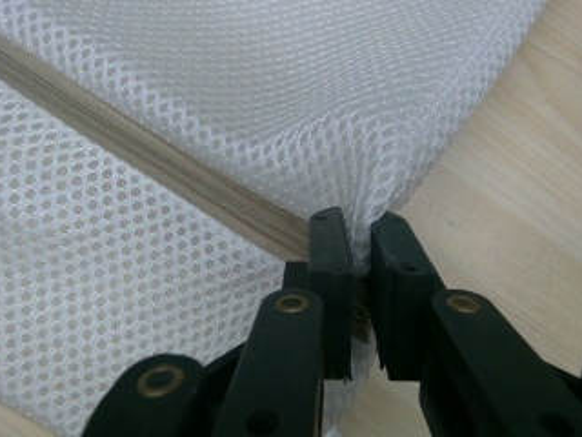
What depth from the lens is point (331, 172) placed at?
10.5 cm

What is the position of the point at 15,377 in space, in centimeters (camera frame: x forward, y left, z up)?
(10.4, 6.9, -4.0)

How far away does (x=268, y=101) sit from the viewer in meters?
0.133

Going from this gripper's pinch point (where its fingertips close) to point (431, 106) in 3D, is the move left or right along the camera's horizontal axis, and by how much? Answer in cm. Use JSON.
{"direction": "right", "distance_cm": 2.3}

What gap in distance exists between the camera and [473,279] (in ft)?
0.473

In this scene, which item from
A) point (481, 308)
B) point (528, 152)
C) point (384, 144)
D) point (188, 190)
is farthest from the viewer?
point (528, 152)

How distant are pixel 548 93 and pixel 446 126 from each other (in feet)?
0.307

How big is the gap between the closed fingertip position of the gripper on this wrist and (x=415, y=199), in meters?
0.051

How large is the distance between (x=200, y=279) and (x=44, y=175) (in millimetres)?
54

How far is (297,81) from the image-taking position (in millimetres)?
143

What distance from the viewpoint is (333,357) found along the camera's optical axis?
76 millimetres

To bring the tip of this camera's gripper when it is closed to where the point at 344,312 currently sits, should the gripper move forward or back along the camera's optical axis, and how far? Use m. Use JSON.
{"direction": "back", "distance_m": 0.036}

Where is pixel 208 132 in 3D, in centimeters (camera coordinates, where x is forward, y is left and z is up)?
(12.0, 2.4, 2.6)

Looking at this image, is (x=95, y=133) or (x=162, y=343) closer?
(x=162, y=343)

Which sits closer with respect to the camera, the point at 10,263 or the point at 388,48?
the point at 10,263

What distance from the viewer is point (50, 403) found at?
0.338 feet

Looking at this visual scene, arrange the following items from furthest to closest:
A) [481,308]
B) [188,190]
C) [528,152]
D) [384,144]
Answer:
1. [528,152]
2. [188,190]
3. [384,144]
4. [481,308]

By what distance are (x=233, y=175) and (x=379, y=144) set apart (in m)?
0.046

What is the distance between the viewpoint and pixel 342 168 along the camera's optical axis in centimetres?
10.3

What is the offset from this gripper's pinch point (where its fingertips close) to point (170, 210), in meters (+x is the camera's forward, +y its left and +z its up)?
(0.008, 0.052, 0.009)

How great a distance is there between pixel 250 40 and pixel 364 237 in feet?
0.326

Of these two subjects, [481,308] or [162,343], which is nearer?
[481,308]

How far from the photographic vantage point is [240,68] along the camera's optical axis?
0.144m

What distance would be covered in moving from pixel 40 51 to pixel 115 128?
31 millimetres

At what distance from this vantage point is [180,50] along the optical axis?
0.142 meters

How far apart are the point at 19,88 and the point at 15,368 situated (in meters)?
0.087

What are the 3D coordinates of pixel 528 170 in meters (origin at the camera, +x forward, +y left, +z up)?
(0.155, -0.097, 0.020)
